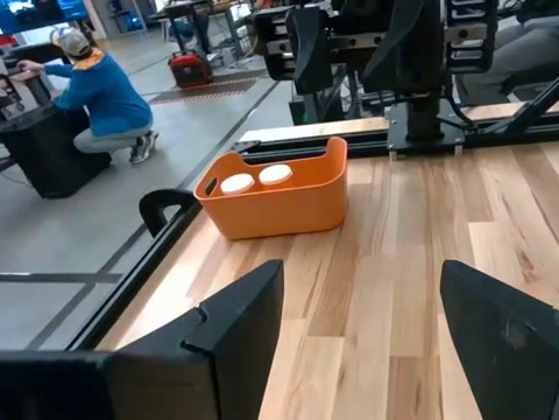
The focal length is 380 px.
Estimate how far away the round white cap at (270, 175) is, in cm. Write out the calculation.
Real size: about 4.6 cm
Edges: (259, 179), (290, 169)
Apparent size = sqrt((290 - 259)^2 + (179 - 169)^2) = 33 px
Depth = focal length * real size / apparent size = 380 * 4.6 / 33 = 53.0 cm
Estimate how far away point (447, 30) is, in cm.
28.4
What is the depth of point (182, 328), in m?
0.065
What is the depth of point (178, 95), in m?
4.746
